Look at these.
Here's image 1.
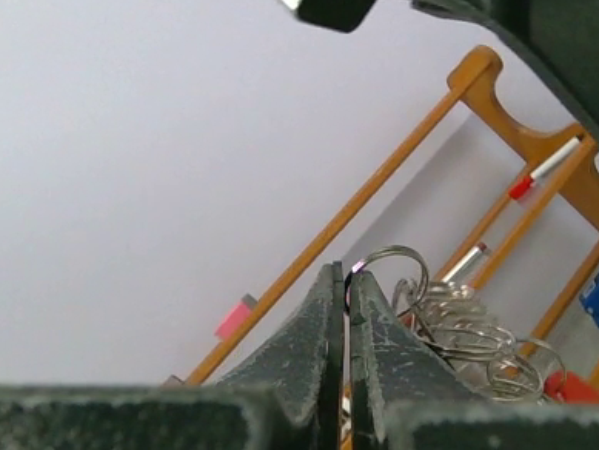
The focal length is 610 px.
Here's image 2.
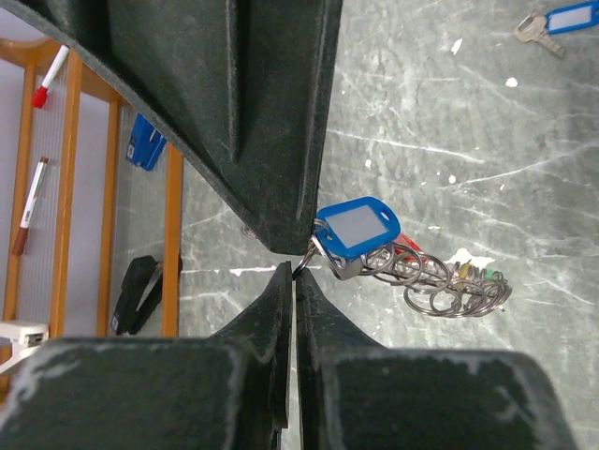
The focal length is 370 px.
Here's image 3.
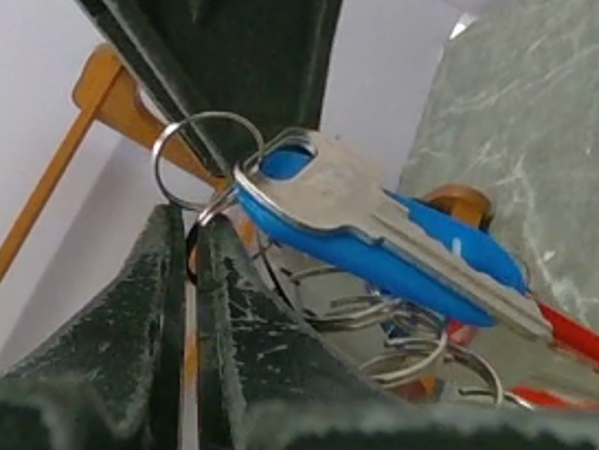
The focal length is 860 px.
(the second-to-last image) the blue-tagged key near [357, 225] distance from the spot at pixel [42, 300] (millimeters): 502
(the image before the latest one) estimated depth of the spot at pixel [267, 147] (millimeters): 102
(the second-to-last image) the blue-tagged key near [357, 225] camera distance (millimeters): 134
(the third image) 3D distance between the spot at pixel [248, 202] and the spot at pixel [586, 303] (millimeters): 407
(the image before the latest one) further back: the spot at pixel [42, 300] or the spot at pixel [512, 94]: spot at pixel [42, 300]
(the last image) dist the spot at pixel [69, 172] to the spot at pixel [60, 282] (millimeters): 93
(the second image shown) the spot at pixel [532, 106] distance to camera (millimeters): 344
